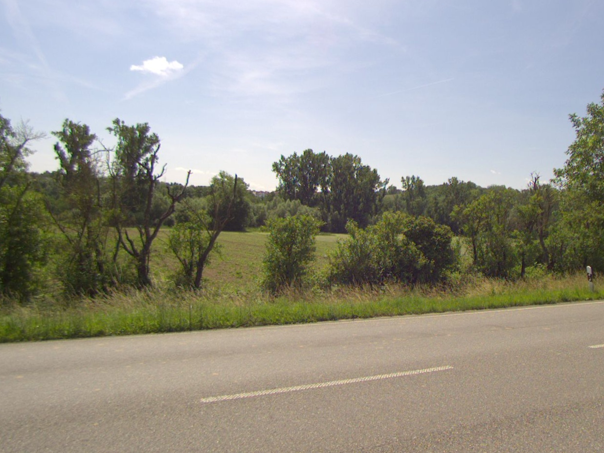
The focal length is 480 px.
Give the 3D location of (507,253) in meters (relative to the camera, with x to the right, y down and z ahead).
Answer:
(10.21, 1.26, 22.89)

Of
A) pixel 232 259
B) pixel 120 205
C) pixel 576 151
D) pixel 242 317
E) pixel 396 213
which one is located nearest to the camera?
pixel 242 317

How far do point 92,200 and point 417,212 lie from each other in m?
11.9

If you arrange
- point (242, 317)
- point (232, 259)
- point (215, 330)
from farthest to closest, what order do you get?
point (232, 259)
point (242, 317)
point (215, 330)

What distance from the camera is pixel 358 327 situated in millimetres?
8574

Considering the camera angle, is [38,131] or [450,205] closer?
[38,131]

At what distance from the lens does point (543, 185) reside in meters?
27.4

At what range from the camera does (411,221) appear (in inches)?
751

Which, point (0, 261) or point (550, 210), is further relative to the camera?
point (550, 210)

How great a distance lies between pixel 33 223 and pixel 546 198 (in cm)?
2548

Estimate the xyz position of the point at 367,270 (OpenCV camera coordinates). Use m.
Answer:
(2.56, 1.63, 18.55)

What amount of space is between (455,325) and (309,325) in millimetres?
2772

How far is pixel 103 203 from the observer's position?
638 inches

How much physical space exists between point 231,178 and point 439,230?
8416 mm

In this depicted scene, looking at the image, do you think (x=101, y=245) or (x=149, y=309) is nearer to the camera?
(x=149, y=309)

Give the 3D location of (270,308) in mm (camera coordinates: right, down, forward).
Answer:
(-622, 1598, 9849)

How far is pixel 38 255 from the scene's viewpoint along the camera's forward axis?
55.0ft

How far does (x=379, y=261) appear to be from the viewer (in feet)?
64.1

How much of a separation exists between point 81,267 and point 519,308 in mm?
12648

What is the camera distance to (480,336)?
7.65 m

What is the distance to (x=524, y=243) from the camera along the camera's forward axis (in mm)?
21949

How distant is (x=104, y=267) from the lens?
15099 millimetres

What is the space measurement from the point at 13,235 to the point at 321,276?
9.66 m
